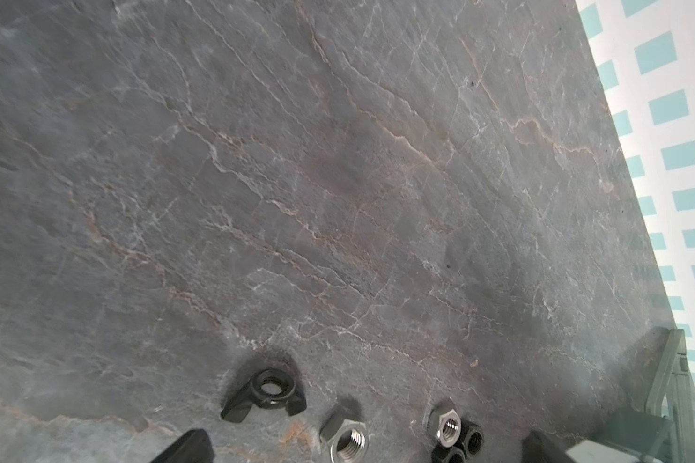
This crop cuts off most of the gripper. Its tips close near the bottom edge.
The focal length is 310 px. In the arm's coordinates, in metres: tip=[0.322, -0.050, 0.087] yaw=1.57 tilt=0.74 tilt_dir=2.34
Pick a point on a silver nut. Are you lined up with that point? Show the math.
Silver nut: at (445, 426)
Where the gripper would land if it went straight down: (290, 392)
Offset right in the picture ≈ 0.113 m
Offset up in the picture ≈ -0.044 m
Picture right, in the arm's axes = (cos(yaw), sin(yaw)) = (cos(1.57), sin(1.57)) = (0.001, 1.000)
Picture up, in the arm's axes = (-sin(yaw), cos(yaw)) = (-1.000, 0.001)
Move = offset right × picture right + offset up × picture up = 0.113 × (0.001, 1.000) + (-0.044) × (-1.000, 0.001) = (0.044, 0.113) m
New position = tip + move = (0.322, -0.050) + (0.044, 0.113) = (0.366, 0.063) m
Length of the move = √(0.044² + 0.113²) = 0.121 m
Lined up (within 0.02 m)? 0.121 ≥ 0.02, so no
